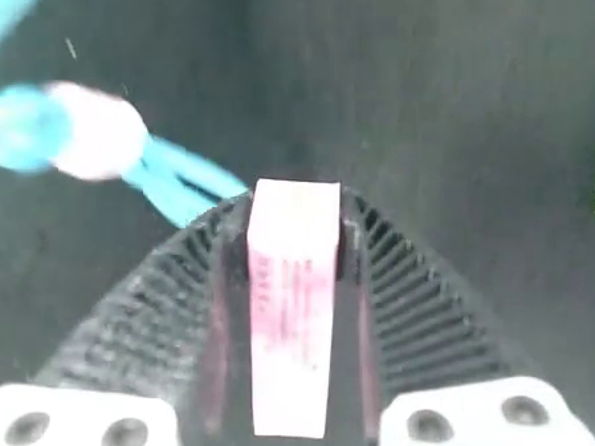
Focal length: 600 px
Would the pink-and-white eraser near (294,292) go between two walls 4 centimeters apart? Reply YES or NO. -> YES
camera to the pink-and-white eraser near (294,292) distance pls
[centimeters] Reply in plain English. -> The depth is 11.9 centimeters.
